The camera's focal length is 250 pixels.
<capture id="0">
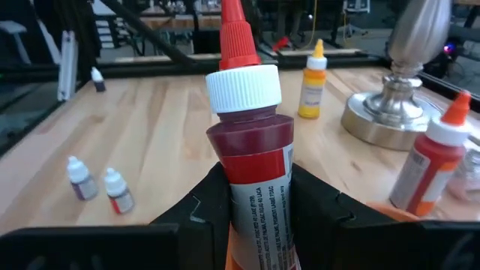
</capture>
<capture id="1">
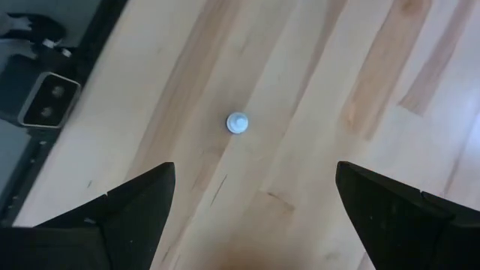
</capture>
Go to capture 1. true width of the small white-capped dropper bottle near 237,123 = 19 mm
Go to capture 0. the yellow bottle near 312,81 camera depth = 366 mm
